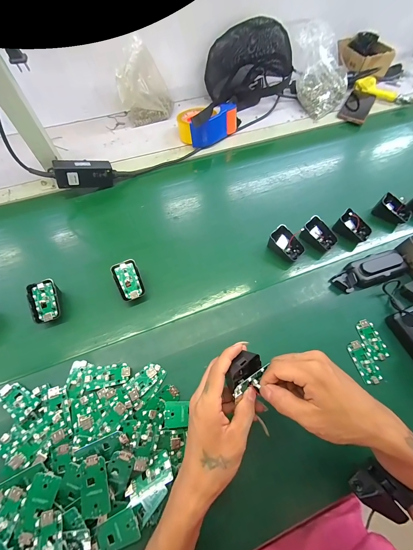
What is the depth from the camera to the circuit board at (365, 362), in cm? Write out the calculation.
Edges: (352, 341), (377, 384)
True size across the line of sight ≈ 7.9 cm
Size in the image = √((377 − 352)² + (384 − 341)²) = 50 px
Focal length ≈ 230 px
Distance = focal length × true size / size in the image = 230 × 7.9 / 50 = 36.3 cm
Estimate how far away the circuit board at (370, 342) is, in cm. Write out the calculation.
Edges: (360, 320), (383, 360)
True size across the line of sight ≈ 7.7 cm
Size in the image = √((383 − 360)² + (360 − 320)²) = 46 px
Distance = focal length × true size / size in the image = 230 × 7.7 / 46 = 38.5 cm
